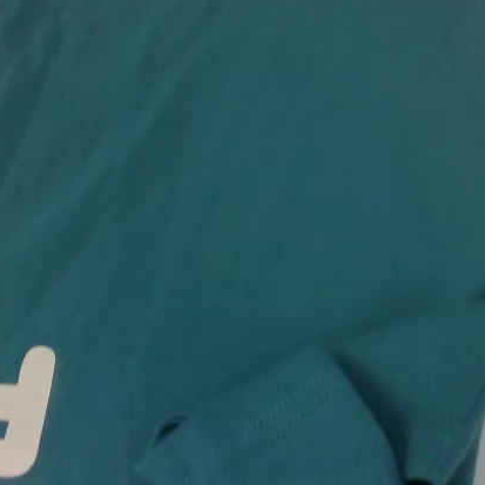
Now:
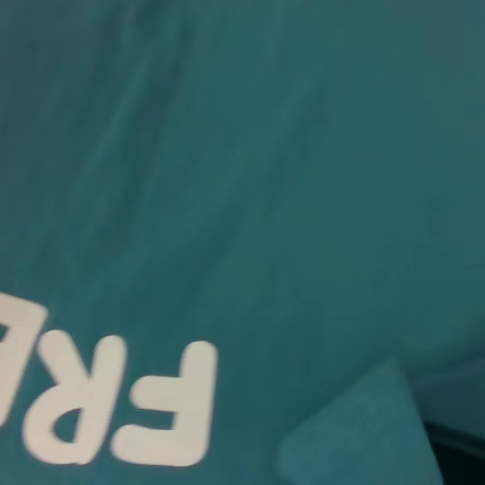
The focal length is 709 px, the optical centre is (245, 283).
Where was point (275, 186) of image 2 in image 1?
[129, 187]
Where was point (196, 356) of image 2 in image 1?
[34, 362]
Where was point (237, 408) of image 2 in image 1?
[74, 413]
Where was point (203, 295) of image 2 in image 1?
[48, 299]
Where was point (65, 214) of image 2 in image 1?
out of view
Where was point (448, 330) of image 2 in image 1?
[291, 326]
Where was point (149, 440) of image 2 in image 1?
out of view
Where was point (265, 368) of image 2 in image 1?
[106, 371]
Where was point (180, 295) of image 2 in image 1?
[24, 299]
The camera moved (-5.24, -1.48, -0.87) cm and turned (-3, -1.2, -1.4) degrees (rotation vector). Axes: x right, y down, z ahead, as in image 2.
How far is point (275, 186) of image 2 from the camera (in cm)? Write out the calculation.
Match in image 1: (129, 187)
Lens distortion: small
Corrected for the turn = (129, 187) rotated by (3, 1.2, 1.4) degrees = (146, 147)
Shift in x = 146 − 275 = -129 px
Pixels from centre = 146 − 245 = -99 px
Depth = (focal length × move right − pixels from centre × move ahead) ÷ shift = (709 × (-5.24) − (-99) × (-0.87)) ÷ (-129) = (-3715.16 − 86.13) ÷ (-129) = -3801.29 ÷ (-129) = 29.5 cm
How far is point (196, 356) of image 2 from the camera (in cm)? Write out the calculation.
Match in image 1: (34, 362)
Lens distortion: small
Corrected for the turn = (34, 362) rotated by (3, 1.2, 1.4) degrees = (50, 319)
Shift in x = 50 − 196 = -146 px
Pixels from centre = 50 − 245 = -195 px
Depth = (focal length × move right − pixels from centre × move ahead) ÷ shift = (709 × (-5.24) − (-195) × (-0.87)) ÷ (-146) = (-3715.16 − 169.65) ÷ (-146) = -3884.81 ÷ (-146) = 26.6 cm
